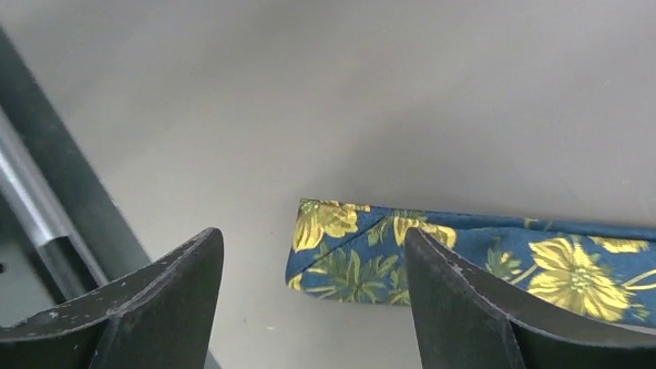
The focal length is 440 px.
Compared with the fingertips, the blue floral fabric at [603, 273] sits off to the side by 11.9 cm right.
